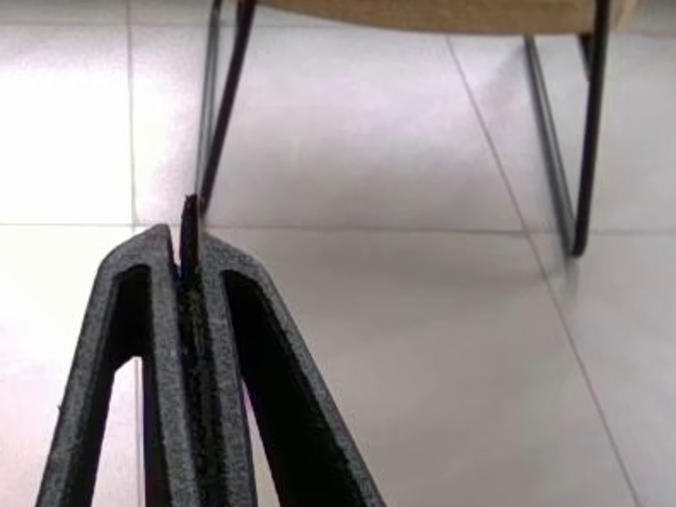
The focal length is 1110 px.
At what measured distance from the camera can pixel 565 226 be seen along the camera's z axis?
1.82 m

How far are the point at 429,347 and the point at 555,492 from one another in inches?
10.53

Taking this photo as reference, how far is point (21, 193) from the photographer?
1702 millimetres

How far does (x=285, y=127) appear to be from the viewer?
1.93 m

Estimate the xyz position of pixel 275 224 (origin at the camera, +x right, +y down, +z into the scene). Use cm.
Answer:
(-10.2, -4.2, 173.7)

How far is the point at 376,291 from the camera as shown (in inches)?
65.24

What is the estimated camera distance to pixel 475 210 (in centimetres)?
183.0

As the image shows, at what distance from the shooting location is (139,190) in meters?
1.74

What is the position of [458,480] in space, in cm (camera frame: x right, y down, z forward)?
(14.0, 28.1, 141.5)

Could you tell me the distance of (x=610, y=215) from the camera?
1866 millimetres

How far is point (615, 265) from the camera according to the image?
1780 mm

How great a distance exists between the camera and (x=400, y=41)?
2163mm

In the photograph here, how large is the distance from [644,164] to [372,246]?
1.710 feet

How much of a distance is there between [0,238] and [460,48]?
98.5 cm

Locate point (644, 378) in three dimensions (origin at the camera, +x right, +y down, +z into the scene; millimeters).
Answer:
(395, 171, 1605)
